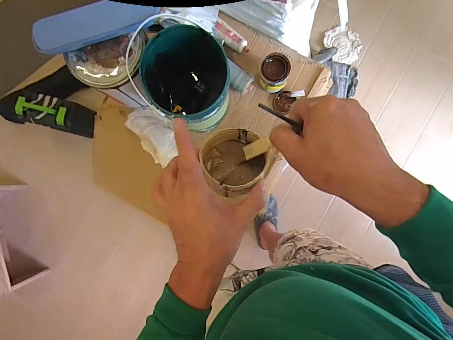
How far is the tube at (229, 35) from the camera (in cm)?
67.3
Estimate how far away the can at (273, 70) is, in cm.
64.8
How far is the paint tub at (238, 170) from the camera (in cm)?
35.3
